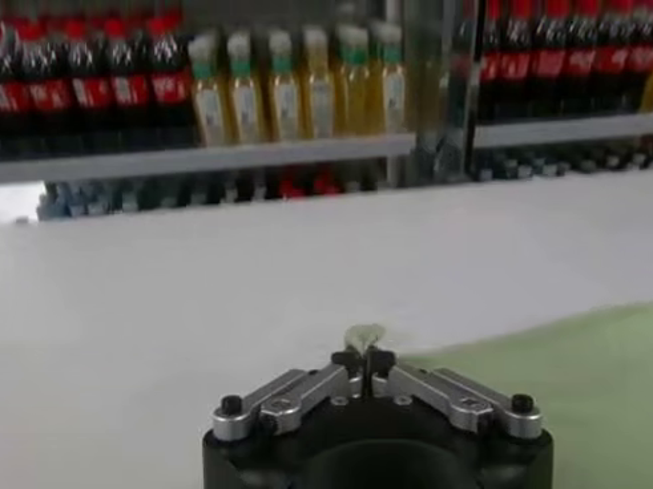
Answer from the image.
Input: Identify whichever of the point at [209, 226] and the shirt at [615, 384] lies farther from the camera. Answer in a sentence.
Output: Between the point at [209, 226] and the shirt at [615, 384], the one lying at greater depth is the point at [209, 226].
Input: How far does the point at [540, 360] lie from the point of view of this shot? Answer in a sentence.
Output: The range from the camera to the point at [540, 360] is 23.8 cm.
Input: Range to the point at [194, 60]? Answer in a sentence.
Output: From the lens, the point at [194, 60] is about 81.2 cm away.
